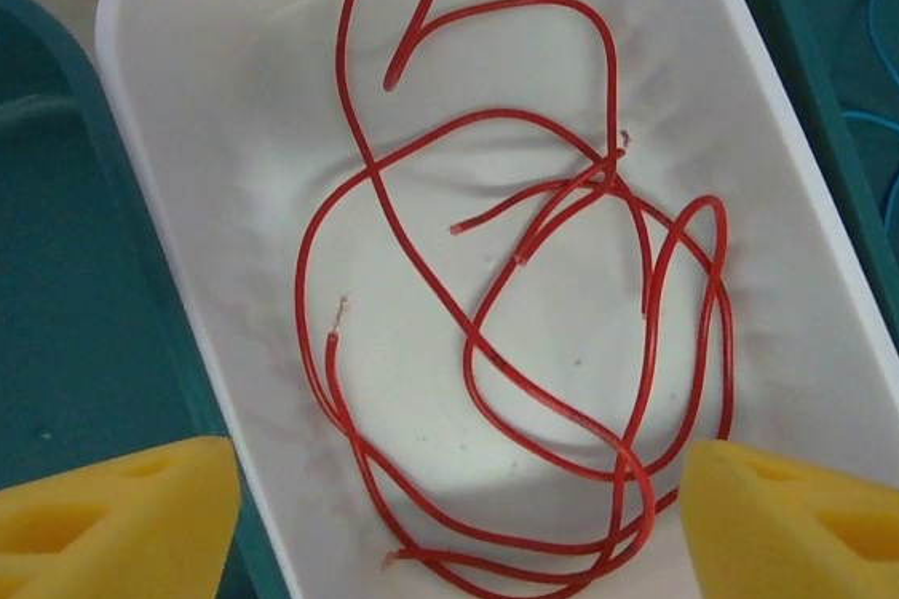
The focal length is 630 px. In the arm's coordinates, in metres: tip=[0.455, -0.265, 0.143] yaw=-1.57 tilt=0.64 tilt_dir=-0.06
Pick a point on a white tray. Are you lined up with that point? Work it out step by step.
White tray: at (181, 173)
Going straight down, the gripper lands at: (442, 369)
Error right in the image ≈ -0.074 m
Error up in the image ≈ 0.056 m
Image right, in the arm's axes = (cos(yaw), sin(yaw)) = (cos(-1.57), sin(-1.57)) = (0.001, -1.000)
Image up, in the arm's axes = (-sin(yaw), cos(yaw)) = (1.000, 0.001)
Move = error right × image right + error up × image up = -0.074 × (0.001, -1.000) + 0.056 × (1.000, 0.001) = (0.056, 0.074) m
Target = tip + move = (0.455, -0.265) + (0.056, 0.074) = (0.511, -0.191) m
Distance to move = √(0.056² + 0.074²) = 0.093 m
Lined up (within 0.02 m)? 0.093 ≥ 0.02, so no
